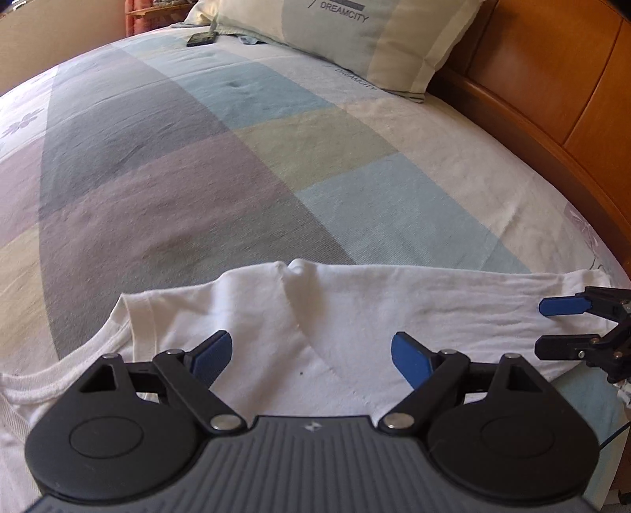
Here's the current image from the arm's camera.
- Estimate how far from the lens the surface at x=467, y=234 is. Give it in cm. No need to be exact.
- ~29 centimeters.
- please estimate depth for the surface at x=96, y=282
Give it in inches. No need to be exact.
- ~7 inches.
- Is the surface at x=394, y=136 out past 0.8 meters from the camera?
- No.
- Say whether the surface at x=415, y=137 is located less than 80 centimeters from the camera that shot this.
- Yes.
